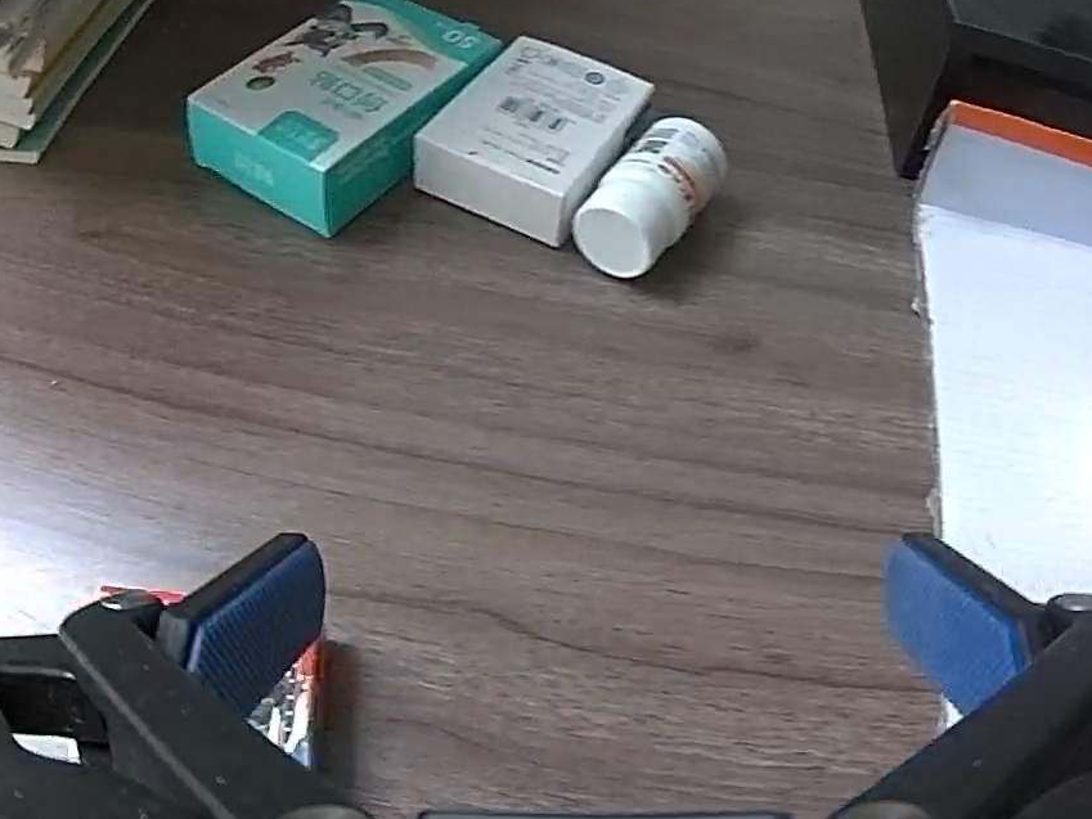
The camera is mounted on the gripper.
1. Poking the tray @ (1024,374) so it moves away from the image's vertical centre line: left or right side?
left
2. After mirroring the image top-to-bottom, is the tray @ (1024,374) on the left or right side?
right
